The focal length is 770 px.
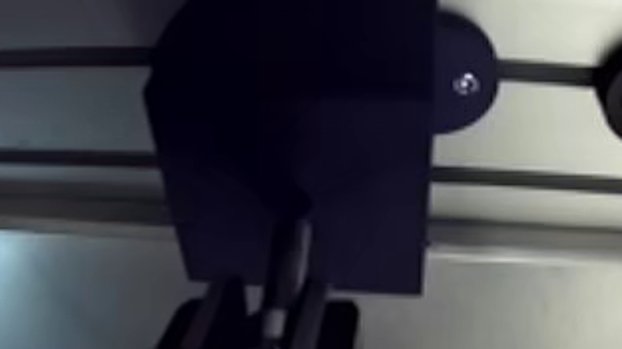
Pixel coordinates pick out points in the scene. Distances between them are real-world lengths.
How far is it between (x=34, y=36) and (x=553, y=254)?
0.220 m

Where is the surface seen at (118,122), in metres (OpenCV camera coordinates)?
(-0.076, -0.021, 0.295)

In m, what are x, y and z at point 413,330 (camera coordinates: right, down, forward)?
(0.047, 0.071, 0.345)

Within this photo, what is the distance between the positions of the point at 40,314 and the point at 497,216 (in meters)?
0.236

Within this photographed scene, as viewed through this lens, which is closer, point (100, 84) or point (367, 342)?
point (100, 84)

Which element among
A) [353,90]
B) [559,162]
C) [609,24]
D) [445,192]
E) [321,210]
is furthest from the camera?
[445,192]

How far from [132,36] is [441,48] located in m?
0.109

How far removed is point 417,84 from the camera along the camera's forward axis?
7.40 inches

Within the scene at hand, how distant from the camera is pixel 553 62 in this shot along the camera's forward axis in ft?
0.830

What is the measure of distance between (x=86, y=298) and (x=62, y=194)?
6.1cm

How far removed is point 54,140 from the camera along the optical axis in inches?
12.04

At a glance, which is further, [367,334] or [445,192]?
[367,334]

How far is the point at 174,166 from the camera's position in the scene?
20.9 centimetres

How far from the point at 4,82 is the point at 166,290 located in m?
0.123

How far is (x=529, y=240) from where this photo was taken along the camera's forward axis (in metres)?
0.300

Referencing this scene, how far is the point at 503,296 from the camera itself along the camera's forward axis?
1.044 ft

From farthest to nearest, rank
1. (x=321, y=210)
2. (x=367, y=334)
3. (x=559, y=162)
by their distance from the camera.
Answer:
(x=367, y=334), (x=559, y=162), (x=321, y=210)

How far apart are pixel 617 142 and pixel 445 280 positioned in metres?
0.095

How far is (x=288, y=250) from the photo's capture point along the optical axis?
0.632 feet

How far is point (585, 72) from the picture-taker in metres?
0.255

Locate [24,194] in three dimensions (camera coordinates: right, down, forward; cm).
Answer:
(-13.1, 0.7, 33.1)

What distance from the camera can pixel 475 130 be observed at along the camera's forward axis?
0.897 ft

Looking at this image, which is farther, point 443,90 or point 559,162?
point 559,162
